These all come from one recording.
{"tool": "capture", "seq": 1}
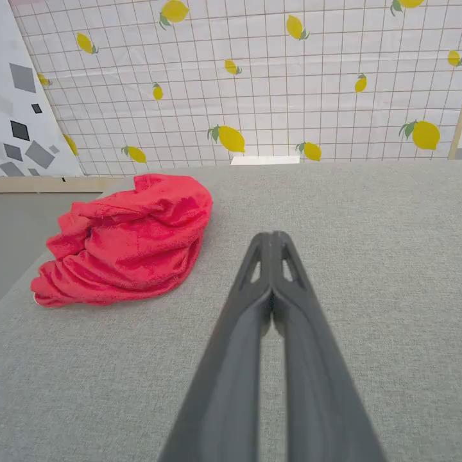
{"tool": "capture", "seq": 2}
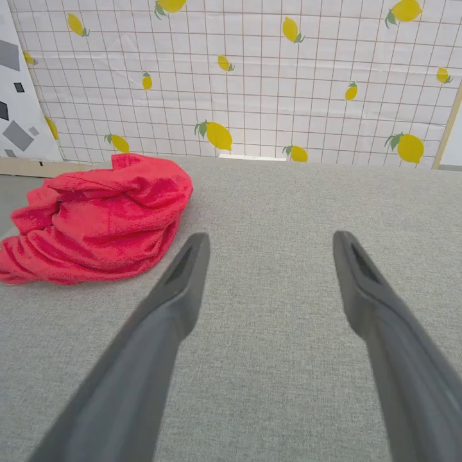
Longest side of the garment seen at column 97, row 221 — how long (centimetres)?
Best guess, 16.0 cm.
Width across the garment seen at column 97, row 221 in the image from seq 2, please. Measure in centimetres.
Around 9.9 cm, I'd say.
